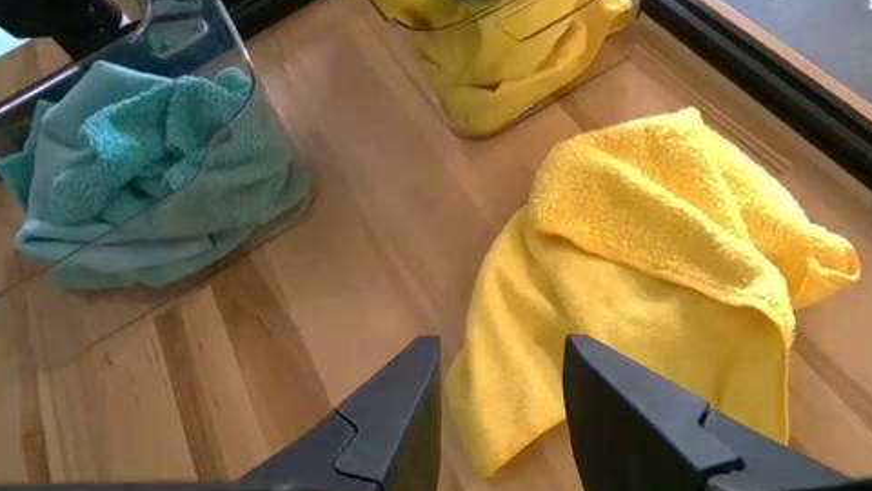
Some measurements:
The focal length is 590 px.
The along-axis distance from the fingertips to the yellow towel @ column 663, row 257 works out to 19.3 centimetres.
The forward distance from the fingertips along the gripper's axis to the blue towel @ column 155, row 170 is 25.2 centimetres.
